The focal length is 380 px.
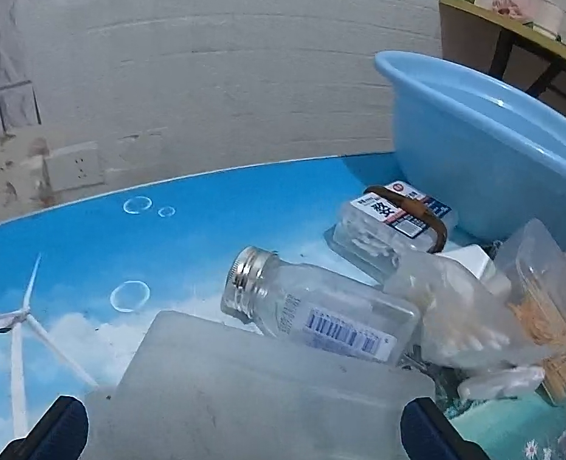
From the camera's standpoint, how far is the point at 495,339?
0.441 feet

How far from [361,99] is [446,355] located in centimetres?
83.4

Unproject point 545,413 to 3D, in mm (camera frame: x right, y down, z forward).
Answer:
(146, 89, 145)

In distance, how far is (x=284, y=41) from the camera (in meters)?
0.700

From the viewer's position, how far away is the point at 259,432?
113 mm

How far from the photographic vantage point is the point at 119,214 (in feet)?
0.747

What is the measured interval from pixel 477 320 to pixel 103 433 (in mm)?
159

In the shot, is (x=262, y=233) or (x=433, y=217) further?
(x=262, y=233)

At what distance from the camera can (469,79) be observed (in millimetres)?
352

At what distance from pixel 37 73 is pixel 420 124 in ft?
2.093

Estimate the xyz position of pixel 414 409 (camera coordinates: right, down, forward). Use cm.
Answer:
(4.0, 5.0, 9.4)

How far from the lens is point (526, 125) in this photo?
339 millimetres

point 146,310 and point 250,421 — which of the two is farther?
point 146,310

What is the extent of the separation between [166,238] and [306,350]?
118 millimetres

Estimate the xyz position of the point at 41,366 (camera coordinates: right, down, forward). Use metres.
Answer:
(-0.111, 0.059, 0.135)

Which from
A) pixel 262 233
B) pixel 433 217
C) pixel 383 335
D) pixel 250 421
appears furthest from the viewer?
pixel 262 233

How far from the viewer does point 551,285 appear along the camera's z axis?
15.7 cm

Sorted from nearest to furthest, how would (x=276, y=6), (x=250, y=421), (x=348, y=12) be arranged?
(x=250, y=421) → (x=276, y=6) → (x=348, y=12)

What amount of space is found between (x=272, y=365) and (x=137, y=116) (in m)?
0.676

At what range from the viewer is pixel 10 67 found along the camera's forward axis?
0.491 meters

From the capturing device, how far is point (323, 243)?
226 millimetres

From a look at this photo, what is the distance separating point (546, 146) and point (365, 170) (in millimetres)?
223

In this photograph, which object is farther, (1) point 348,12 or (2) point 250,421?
(1) point 348,12
